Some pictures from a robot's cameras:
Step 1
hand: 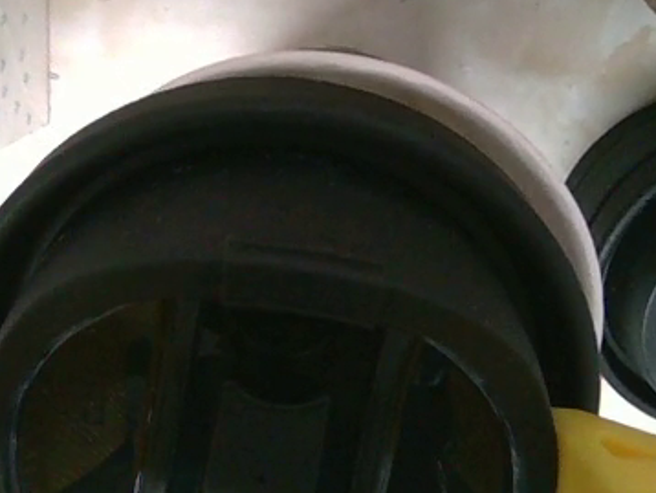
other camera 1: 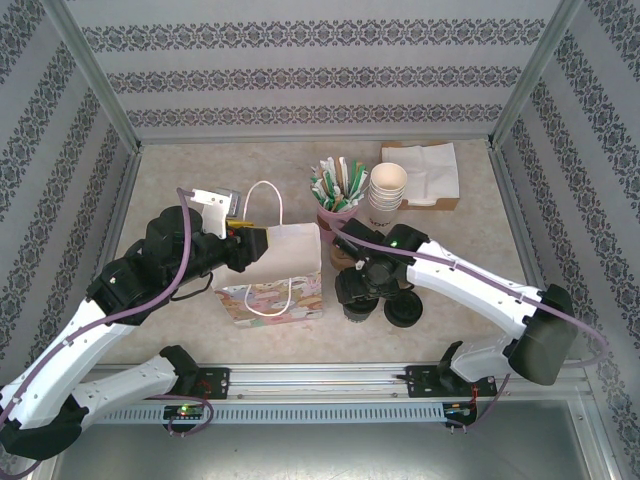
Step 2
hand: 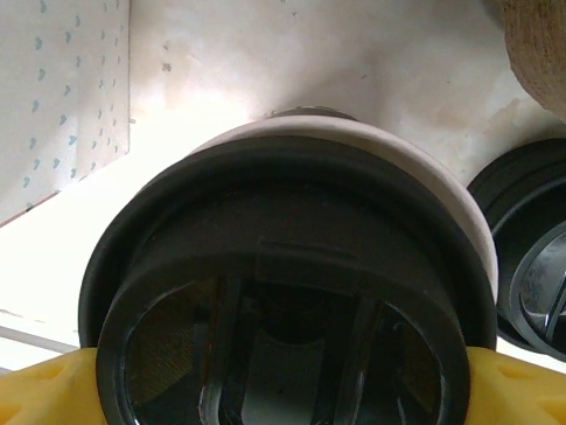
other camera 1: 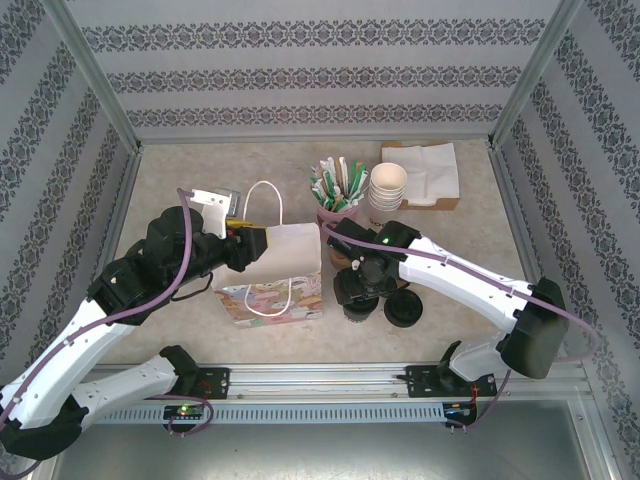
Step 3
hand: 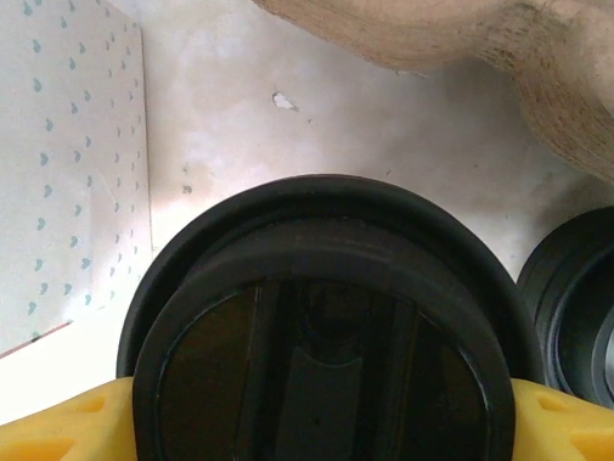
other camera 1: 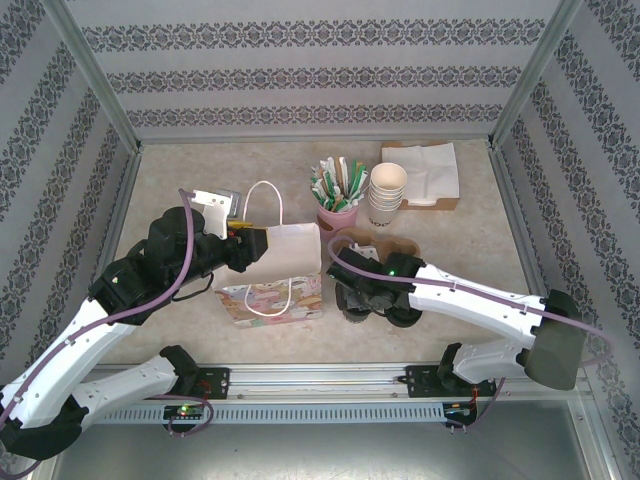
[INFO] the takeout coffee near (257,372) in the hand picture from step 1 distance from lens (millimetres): 82
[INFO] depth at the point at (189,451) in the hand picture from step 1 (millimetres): 85
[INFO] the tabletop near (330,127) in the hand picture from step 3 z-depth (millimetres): 198
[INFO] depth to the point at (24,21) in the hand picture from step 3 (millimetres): 124
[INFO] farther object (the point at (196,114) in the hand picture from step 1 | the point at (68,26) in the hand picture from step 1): point at (68,26) in the hand picture from step 1
